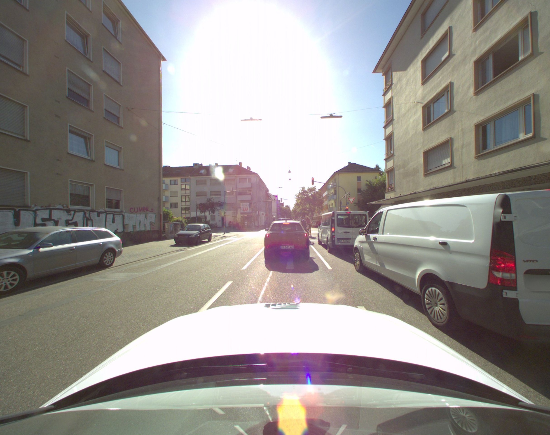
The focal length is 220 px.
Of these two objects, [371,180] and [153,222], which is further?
[371,180]

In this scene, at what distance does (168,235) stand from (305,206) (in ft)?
150

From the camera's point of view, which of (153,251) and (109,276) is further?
(153,251)

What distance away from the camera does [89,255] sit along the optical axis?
7.29 m

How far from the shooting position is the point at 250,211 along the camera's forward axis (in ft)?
164

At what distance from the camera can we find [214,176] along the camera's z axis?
170 feet

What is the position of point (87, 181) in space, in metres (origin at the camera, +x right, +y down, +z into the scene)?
(-10.14, -1.89, 12.06)

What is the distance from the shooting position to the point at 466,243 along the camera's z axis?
8.56ft

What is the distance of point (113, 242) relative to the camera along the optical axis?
834 cm

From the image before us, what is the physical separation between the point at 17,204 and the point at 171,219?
1350 centimetres

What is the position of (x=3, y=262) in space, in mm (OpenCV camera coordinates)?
(-6165, 1002, 5091)

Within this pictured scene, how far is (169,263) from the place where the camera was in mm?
8569

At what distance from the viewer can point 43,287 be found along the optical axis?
567 cm

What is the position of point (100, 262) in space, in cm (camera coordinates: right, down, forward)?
(-606, 154, 771)

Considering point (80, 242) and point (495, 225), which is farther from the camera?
point (80, 242)

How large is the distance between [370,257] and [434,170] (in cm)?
1005

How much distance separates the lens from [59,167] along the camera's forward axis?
35.0 ft

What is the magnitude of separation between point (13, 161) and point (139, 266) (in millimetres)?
6786

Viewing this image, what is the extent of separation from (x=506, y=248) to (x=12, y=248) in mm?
9652

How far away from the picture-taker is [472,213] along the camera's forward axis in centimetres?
261

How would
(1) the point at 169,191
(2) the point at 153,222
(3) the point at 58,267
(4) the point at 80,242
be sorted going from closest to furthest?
1. (3) the point at 58,267
2. (4) the point at 80,242
3. (2) the point at 153,222
4. (1) the point at 169,191

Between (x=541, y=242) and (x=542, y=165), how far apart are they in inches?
251

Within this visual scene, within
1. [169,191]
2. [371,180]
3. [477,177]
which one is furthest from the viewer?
[169,191]
